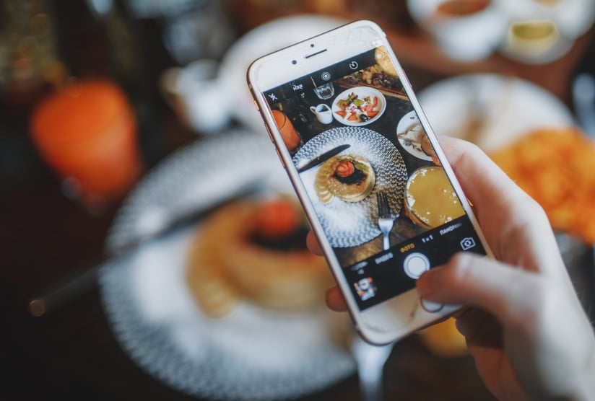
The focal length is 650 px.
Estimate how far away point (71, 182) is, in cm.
50.8
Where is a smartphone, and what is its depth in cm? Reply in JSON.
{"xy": [365, 172], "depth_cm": 30.0}
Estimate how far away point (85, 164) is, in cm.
48.0
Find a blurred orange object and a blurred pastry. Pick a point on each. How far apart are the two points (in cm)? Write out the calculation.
Blurred orange object: at (89, 139), depth ≈ 47.1 cm
Blurred pastry: at (255, 259), depth ≈ 45.3 cm
Gap across the image ≈ 14.9 cm
Depth gap = 47.1 - 45.3 = 1.8 cm
Distance = √(gap across the image² + depth gap²) = √(14.9² + 1.8²) = 15.0 cm
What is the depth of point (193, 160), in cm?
51.6
